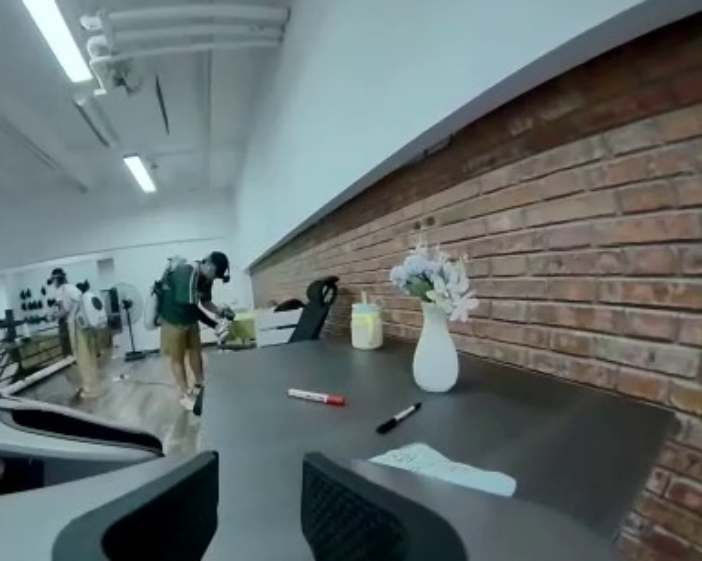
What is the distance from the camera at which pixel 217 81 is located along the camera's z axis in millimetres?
2285

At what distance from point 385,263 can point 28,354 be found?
17.017ft

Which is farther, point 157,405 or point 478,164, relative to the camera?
point 157,405

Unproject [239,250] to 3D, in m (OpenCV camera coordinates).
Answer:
(-1.974, -0.589, 4.749)

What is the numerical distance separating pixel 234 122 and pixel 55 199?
388.2 cm

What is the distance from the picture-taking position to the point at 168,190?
4366 millimetres

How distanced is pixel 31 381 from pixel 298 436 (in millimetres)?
4811

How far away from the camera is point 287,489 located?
0.30 m

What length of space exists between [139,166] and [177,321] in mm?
2449

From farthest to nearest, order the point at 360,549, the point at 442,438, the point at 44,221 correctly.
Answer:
1. the point at 44,221
2. the point at 442,438
3. the point at 360,549

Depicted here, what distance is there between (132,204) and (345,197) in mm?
4828

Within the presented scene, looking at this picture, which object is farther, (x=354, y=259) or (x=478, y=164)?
(x=354, y=259)

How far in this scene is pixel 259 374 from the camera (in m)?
0.79

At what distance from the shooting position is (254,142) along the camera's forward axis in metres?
2.85

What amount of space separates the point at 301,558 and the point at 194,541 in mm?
230

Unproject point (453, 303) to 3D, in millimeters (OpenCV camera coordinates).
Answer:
(201, 41, 561)

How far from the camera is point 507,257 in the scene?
778 millimetres

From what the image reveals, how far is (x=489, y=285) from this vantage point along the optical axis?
836 millimetres

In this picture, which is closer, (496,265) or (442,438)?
(442,438)

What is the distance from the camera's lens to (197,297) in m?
2.16

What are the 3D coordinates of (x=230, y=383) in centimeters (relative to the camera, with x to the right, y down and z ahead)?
(-33.8, 29.9, 70.8)

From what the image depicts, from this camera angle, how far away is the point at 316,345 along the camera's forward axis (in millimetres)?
1178

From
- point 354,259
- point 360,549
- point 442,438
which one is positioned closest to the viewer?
point 360,549
